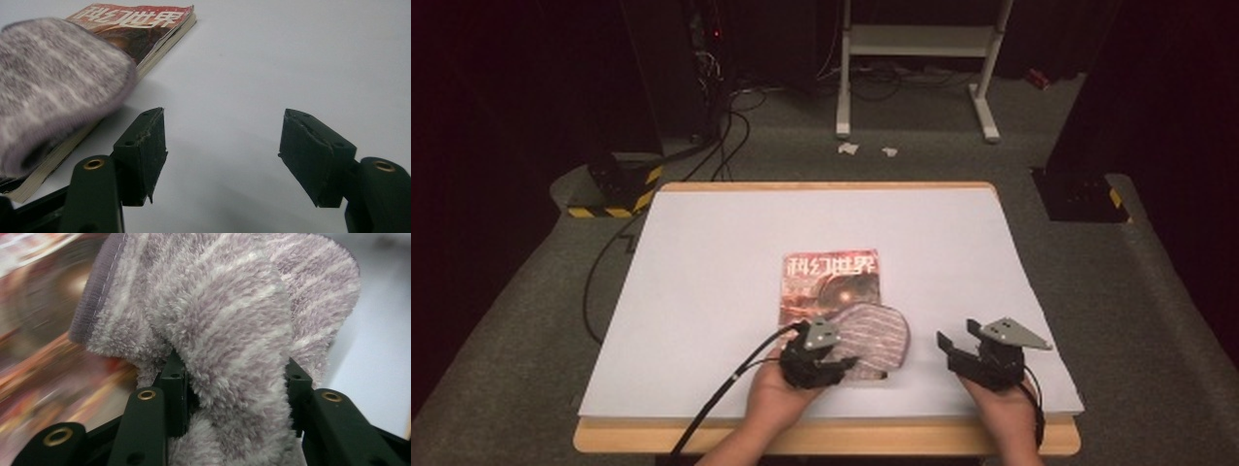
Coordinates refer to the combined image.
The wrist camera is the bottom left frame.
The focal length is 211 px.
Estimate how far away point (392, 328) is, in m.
0.156
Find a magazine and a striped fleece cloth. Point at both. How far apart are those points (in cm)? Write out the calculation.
Magazine: at (34, 354), depth ≈ 12.1 cm
Striped fleece cloth: at (228, 320), depth ≈ 6.9 cm
Offset in the image plane ≈ 10.7 cm
Depth offset = 12.1 - 6.9 = 5.2 cm
Total distance = √(offset in the image plane² + depth offset²) = √(10.7² + 5.2²) = 11.9 cm
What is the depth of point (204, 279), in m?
0.075
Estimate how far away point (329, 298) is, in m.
0.092
